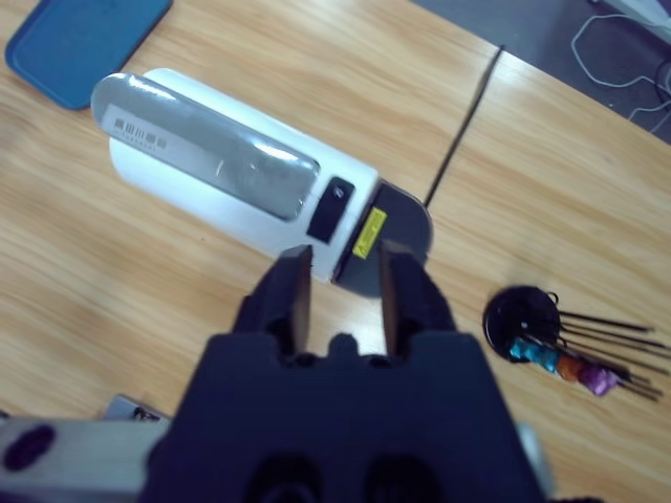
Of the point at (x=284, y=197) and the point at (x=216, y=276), the point at (x=284, y=197) is higher.
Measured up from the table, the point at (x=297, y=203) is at 0.22 meters.
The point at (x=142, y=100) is 0.22 meters above the table.
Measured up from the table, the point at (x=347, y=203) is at 0.22 meters.
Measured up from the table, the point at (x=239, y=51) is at 0.00 meters.
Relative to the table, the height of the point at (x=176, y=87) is 0.21 meters.
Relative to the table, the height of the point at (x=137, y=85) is 0.22 meters.
